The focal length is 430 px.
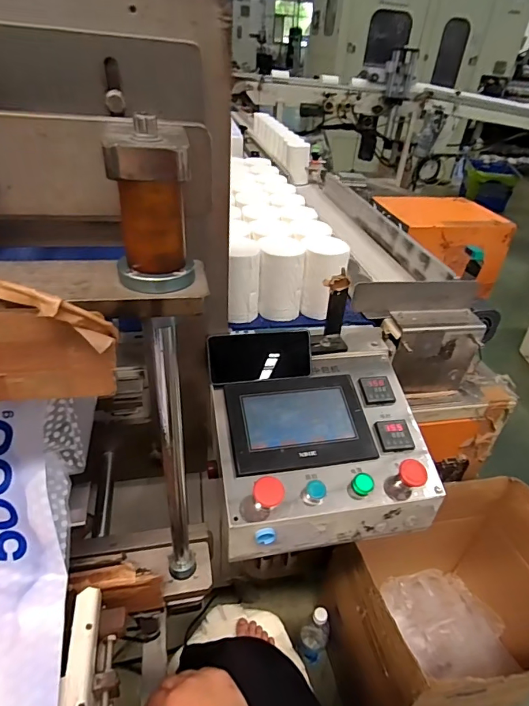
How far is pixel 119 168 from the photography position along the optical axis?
0.846 ft

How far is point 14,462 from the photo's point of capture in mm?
403

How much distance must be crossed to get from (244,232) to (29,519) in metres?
0.614

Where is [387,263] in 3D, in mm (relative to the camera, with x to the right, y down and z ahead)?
(322, -230, 1128)

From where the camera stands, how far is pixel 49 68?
1.473 feet

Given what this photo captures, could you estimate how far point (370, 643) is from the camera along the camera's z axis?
2.715 ft

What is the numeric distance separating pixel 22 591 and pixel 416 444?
52.2 centimetres

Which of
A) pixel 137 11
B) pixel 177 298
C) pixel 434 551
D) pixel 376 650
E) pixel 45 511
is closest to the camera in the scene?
pixel 177 298

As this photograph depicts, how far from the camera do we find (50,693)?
335 millimetres

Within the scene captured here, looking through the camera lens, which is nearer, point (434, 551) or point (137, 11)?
point (137, 11)

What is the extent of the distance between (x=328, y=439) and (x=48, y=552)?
0.378 meters

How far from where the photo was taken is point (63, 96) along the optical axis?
46.2 cm

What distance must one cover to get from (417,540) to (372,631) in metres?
0.511

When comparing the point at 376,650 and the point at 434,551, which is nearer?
the point at 376,650

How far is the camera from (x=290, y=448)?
23.96 inches

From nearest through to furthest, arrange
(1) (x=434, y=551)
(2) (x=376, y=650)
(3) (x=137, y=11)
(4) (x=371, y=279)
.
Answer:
1. (3) (x=137, y=11)
2. (2) (x=376, y=650)
3. (4) (x=371, y=279)
4. (1) (x=434, y=551)

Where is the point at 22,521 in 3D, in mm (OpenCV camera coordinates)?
(-229, 160, 407)

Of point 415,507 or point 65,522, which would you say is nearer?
point 65,522

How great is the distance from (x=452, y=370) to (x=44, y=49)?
0.796 metres

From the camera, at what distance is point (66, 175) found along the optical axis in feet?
1.065

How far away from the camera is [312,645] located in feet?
3.651

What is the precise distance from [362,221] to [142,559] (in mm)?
1054

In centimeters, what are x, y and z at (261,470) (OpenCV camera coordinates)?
(-0.3, 15.9, 57.6)
